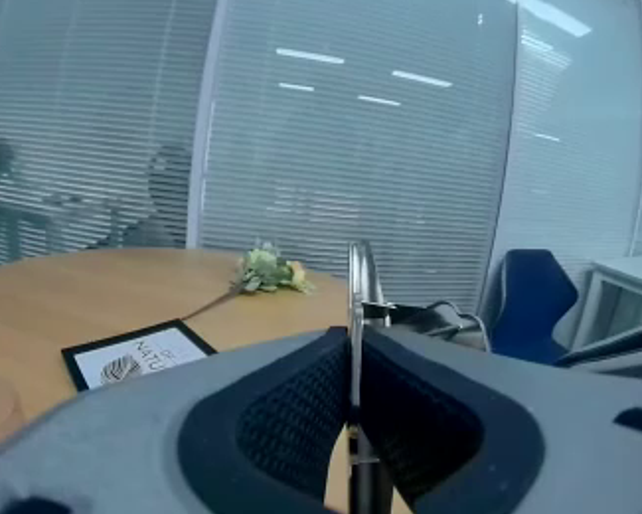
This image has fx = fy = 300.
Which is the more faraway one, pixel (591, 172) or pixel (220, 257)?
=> pixel (591, 172)
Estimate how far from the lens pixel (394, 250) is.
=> about 102.2 cm
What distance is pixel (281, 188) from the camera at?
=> about 90.8 cm
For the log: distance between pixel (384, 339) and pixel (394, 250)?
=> about 94.5 cm
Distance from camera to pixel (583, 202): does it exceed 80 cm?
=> yes
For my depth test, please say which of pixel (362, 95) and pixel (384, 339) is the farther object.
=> pixel (362, 95)
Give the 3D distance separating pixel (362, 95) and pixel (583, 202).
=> about 115.1 cm
